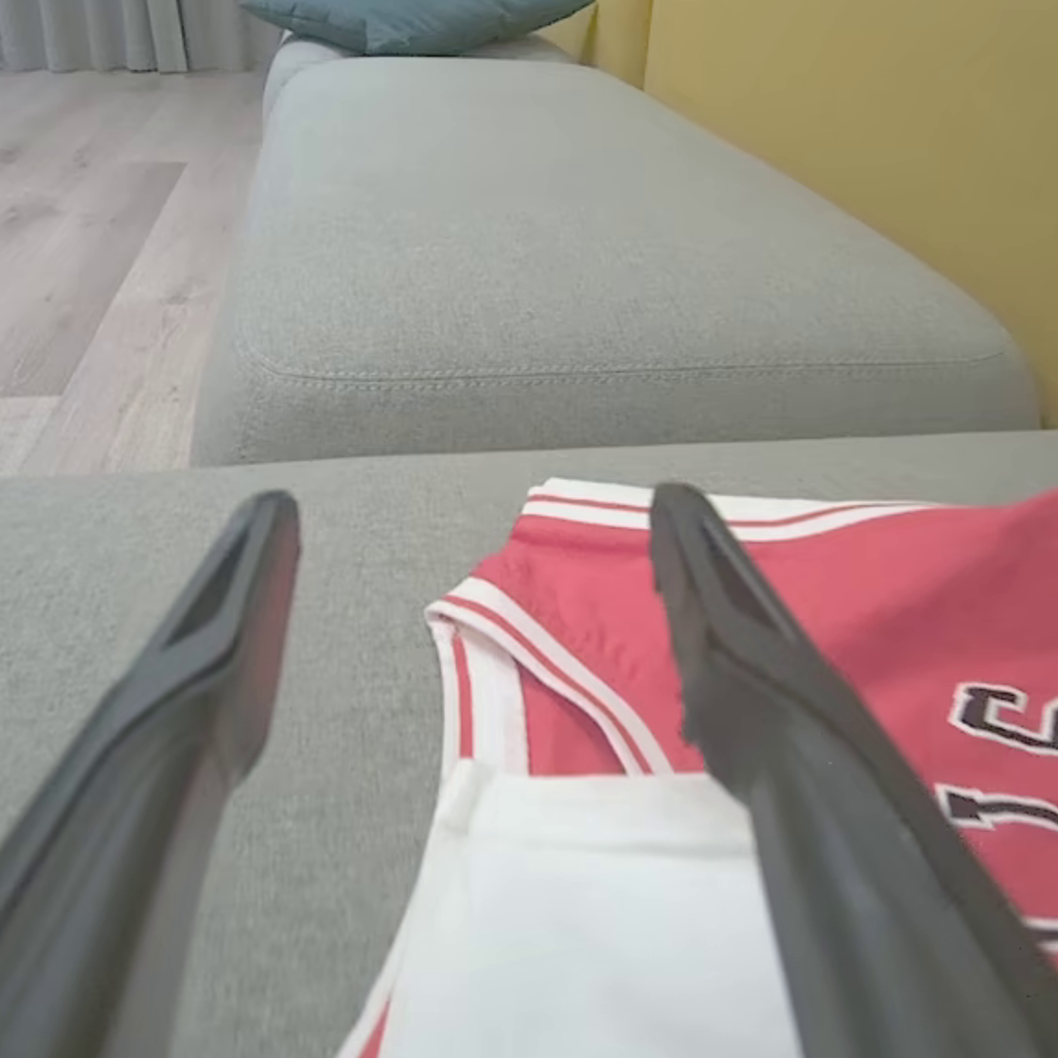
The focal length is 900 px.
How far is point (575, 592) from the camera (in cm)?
28.6
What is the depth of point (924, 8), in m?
0.774
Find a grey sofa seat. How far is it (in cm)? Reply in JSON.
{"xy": [537, 276], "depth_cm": 60.0}
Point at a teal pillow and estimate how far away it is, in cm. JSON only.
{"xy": [432, 0], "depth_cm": 151.1}
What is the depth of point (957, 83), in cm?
73.3
